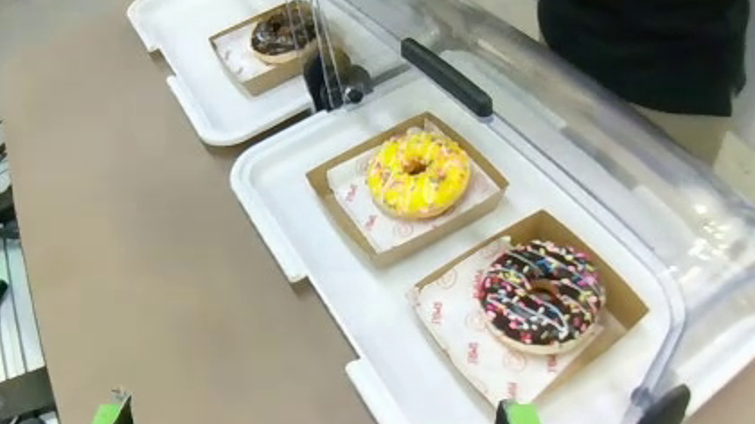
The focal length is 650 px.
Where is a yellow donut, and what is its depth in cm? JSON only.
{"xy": [417, 173], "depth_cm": 58.2}
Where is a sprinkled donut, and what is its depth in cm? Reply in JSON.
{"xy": [541, 290], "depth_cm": 45.3}
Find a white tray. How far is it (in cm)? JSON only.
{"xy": [434, 419], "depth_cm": 45.2}
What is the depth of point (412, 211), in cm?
55.8
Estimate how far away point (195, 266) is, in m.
0.618
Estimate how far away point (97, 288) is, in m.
0.636
